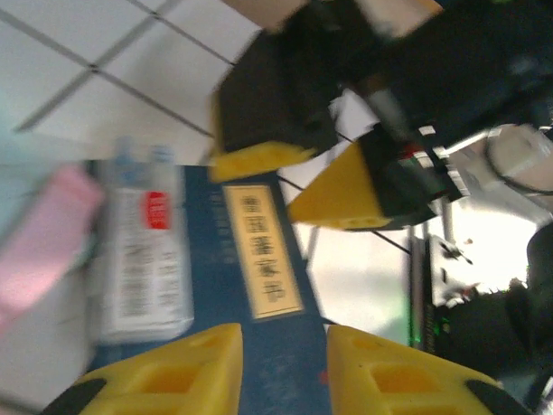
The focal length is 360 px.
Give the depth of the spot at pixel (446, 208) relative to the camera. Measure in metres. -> About 0.392 metres.
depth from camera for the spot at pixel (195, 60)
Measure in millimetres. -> About 319 millimetres.
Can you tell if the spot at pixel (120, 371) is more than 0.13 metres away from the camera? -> No.
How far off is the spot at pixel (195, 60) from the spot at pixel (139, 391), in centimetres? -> About 30.7 centimetres.
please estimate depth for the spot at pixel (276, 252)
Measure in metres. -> About 0.237 metres.
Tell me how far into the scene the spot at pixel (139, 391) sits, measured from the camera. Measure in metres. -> About 0.062 metres.
